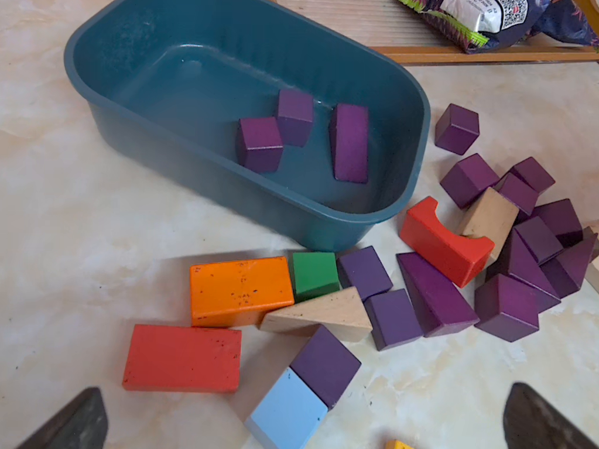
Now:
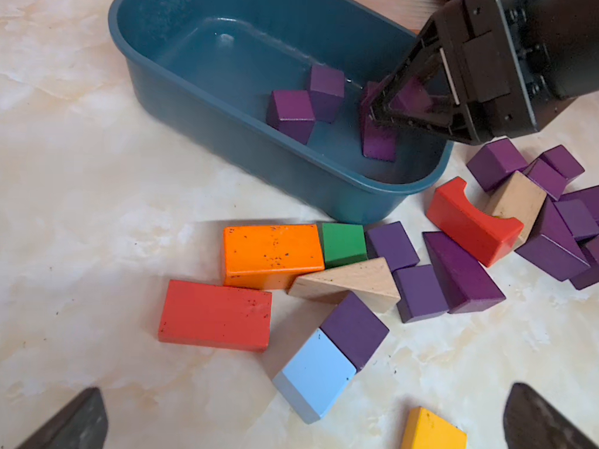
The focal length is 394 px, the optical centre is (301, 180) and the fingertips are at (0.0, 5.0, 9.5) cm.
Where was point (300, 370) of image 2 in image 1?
[270, 413]
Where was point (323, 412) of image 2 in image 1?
out of view
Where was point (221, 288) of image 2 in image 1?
[188, 330]
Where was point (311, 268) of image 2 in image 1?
[281, 303]
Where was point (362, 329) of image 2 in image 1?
[334, 364]
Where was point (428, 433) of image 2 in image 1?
out of view
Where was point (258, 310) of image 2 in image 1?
[227, 350]
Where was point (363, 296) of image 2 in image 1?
[334, 329]
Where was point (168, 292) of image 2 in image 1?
[133, 339]
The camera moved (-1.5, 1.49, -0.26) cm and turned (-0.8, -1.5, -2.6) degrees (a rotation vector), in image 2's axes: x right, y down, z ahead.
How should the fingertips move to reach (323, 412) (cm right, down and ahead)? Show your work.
Same point in image 1: out of view, so can't triangulate
Depth by eye ≈ 19.3 cm
Right of the camera ≈ 1.1 cm
Down from the camera ≈ 10.7 cm
From the fingertips = (right, down, depth) − fingertips = (1.1, 10.7, 19.3) − (0.0, 5.0, 9.5) = (1.1, 5.7, 9.8) cm
If I closed now, would that point be between the fingertips? no
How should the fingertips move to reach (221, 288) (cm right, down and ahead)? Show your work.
Same point in image 1: (188, 330)
Lens distortion: small, but non-square pixels can throw off triangulation
Depth by eye ≈ 22.7 cm
Right of the camera ≈ -4.6 cm
Down from the camera ≈ 5.9 cm
From the fingertips = (right, down, depth) − fingertips = (-4.6, 5.9, 22.7) − (0.0, 5.0, 9.5) = (-4.6, 0.9, 13.2) cm
If I closed now, would that point be between the fingertips? no
